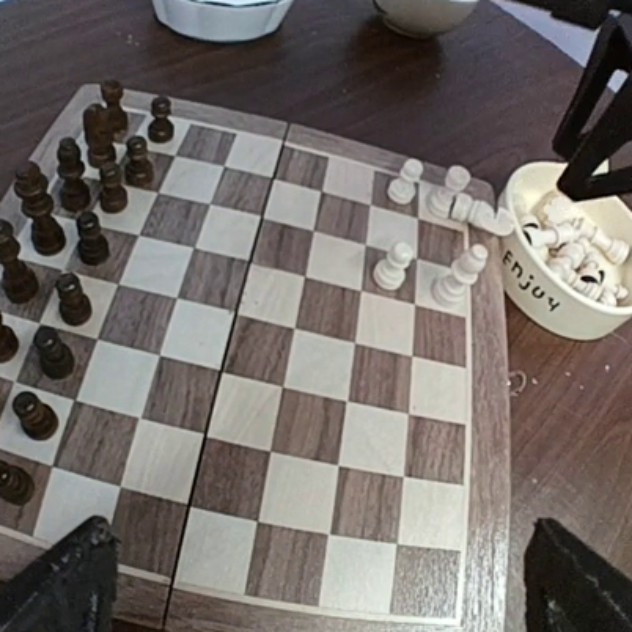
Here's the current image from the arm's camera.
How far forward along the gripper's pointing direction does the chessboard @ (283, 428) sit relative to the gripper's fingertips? About 11.2 centimeters
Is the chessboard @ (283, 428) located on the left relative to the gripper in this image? Yes
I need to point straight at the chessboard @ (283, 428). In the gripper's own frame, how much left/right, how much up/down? 1.7 centimeters left, 6.3 centimeters down
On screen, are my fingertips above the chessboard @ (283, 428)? No
